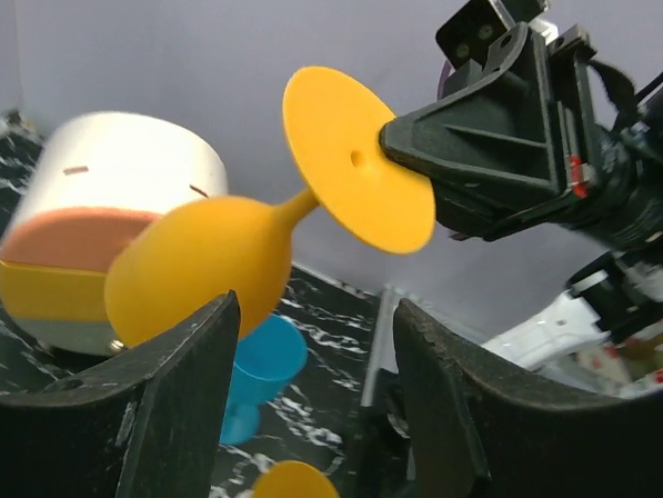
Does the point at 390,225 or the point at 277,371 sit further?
the point at 277,371

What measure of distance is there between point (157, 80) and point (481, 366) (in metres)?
0.708

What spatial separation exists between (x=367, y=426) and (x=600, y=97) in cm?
50.5

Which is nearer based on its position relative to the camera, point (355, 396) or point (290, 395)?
point (290, 395)

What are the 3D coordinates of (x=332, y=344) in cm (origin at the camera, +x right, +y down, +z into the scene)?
(0.1, 15.0, 68.7)

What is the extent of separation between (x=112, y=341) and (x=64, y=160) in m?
0.205

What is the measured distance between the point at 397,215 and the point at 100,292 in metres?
0.372

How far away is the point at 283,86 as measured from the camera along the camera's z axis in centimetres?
61.6

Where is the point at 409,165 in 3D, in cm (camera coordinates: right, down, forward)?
(3.0, -3.3, 17.1)

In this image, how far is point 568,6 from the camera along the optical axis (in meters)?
0.476

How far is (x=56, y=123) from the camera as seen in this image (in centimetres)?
77.3

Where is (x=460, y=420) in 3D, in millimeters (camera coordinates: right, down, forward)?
(23, 31, 78)

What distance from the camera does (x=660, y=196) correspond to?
24.4 cm

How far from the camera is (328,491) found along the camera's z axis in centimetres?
36.8

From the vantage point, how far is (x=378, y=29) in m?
0.538

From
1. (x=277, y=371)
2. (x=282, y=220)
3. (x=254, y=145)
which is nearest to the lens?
(x=282, y=220)

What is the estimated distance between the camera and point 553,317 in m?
0.512

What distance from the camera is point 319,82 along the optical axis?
15.3cm

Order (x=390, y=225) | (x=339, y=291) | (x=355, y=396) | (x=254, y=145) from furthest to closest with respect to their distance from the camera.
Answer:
(x=339, y=291) > (x=254, y=145) > (x=355, y=396) > (x=390, y=225)

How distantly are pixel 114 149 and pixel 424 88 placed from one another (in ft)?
1.261

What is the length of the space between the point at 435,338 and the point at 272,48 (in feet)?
1.880

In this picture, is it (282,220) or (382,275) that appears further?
(382,275)

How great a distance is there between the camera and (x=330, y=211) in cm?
13.4
